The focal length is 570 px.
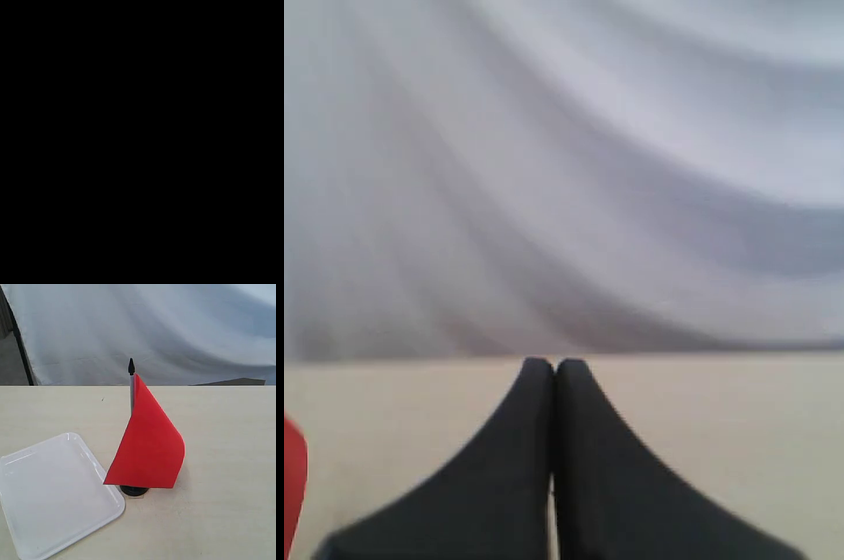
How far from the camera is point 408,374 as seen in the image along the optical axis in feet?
2.237

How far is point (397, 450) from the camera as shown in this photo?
0.545 meters

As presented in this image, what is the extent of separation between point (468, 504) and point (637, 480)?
0.022 metres

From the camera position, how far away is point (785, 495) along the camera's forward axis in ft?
1.515

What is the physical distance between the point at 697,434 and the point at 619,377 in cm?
12.5

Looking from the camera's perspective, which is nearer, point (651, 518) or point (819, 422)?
point (651, 518)

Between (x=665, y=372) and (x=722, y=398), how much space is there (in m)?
0.073

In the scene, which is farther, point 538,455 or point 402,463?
point 402,463

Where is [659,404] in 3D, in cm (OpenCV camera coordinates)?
(9.6, 12.5, 59.1)

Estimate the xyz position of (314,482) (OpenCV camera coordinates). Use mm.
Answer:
(-218, 177, 507)

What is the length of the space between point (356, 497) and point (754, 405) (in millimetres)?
377

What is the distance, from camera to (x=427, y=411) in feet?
1.976

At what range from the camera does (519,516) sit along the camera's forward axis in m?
0.063

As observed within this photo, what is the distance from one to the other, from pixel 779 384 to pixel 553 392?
22.37 inches

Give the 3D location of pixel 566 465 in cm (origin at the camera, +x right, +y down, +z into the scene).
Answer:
(0.0, 2.9, 9.0)

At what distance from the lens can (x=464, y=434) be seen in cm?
56.0

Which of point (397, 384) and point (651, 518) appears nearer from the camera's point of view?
point (651, 518)

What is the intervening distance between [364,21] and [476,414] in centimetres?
55.4

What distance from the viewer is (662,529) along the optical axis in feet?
0.202

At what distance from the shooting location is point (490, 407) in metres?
0.604

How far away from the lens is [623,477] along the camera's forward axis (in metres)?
0.075
